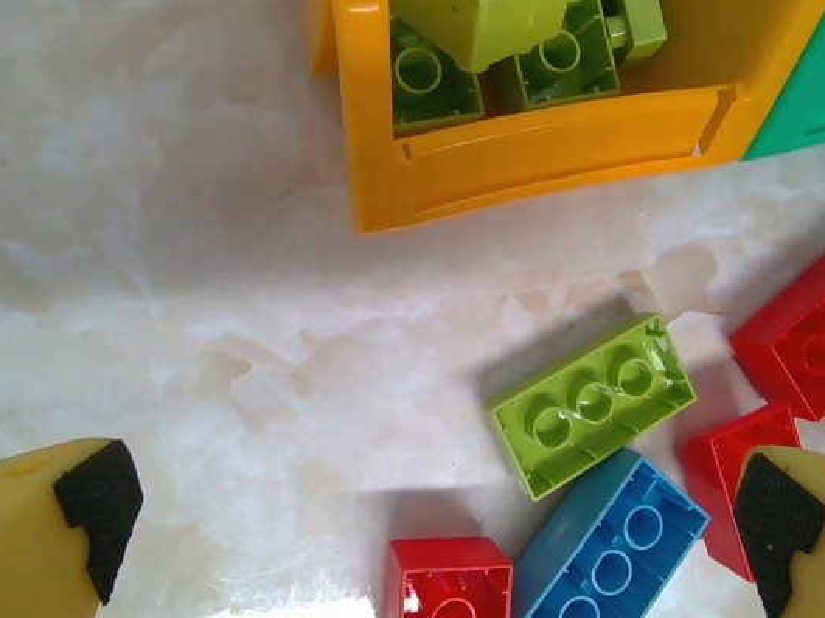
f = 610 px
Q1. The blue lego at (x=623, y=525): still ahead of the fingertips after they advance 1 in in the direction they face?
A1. Yep

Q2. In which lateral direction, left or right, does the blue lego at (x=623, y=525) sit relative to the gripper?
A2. Right

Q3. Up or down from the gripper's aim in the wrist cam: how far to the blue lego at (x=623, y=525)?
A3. Down by 3.1 in

